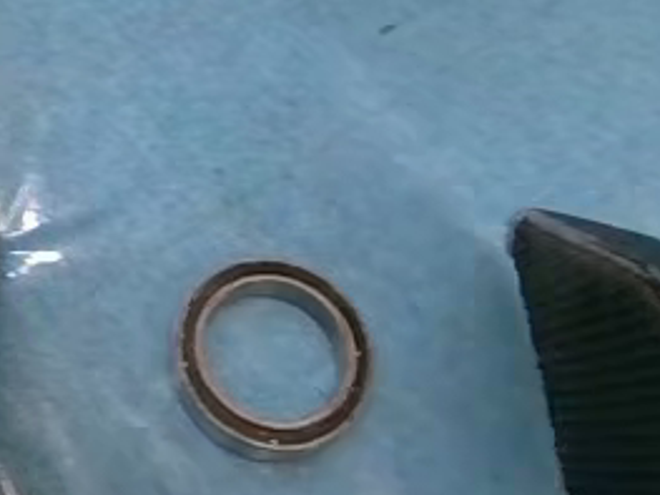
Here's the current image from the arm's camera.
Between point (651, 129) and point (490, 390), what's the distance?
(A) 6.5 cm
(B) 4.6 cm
(B)
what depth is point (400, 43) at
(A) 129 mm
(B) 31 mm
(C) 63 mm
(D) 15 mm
(A)
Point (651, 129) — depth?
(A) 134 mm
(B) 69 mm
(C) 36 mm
(A)
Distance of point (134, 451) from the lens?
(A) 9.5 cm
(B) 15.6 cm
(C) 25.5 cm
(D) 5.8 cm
(A)
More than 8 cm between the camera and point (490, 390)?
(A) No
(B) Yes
(B)
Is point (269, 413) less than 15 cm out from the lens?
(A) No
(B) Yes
(B)
